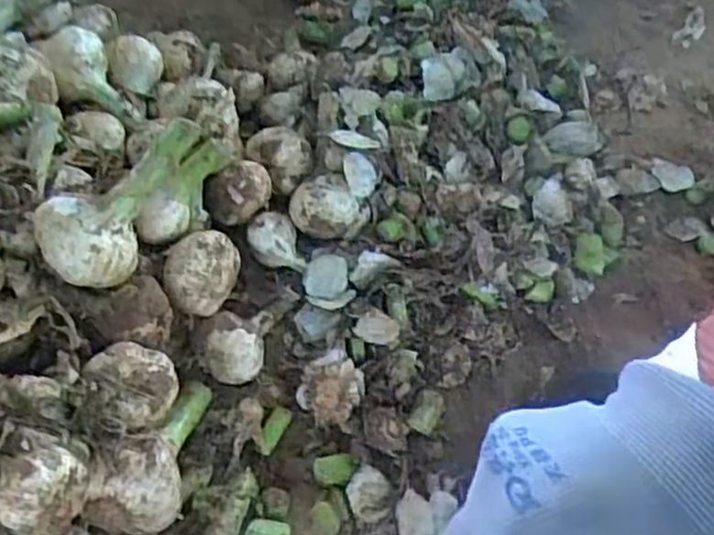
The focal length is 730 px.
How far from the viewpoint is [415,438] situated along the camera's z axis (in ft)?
1.631

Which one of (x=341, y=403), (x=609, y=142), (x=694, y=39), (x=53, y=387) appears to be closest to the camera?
(x=53, y=387)

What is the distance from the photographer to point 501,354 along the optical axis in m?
0.537

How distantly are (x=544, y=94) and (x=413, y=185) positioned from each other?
164 millimetres

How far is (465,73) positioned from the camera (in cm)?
60.8

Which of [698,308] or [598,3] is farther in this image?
[598,3]

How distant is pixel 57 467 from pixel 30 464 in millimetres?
12

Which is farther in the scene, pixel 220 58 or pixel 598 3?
pixel 598 3

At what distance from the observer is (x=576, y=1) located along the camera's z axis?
77.6cm

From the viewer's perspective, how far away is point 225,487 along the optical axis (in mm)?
452

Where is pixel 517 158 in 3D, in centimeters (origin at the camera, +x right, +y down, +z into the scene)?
(12.7, -8.6, 58.0)

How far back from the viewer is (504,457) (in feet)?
0.864

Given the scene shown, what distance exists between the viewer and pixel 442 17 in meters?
0.686

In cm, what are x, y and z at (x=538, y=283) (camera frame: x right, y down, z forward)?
(13.8, 1.2, 55.6)

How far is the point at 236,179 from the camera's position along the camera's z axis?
51.9 cm

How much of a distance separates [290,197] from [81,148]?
0.146 m

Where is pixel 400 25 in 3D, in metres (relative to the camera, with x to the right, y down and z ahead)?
(0.039, -0.215, 0.647)

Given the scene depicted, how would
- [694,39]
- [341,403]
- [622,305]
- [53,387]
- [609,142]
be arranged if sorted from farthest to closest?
1. [694,39]
2. [609,142]
3. [622,305]
4. [341,403]
5. [53,387]

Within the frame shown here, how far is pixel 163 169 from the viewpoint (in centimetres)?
41.7

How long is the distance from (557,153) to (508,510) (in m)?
0.415

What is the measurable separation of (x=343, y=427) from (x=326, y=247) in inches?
5.33

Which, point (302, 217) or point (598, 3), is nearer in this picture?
point (302, 217)

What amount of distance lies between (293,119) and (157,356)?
0.842 feet
